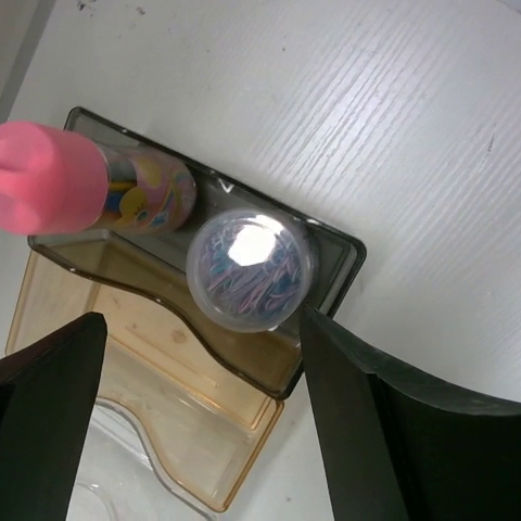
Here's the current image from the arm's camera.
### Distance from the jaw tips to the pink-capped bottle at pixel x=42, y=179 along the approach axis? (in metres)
approximately 0.034 metres

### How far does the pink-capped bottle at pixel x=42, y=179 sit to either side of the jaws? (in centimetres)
left: 5.4 centimetres

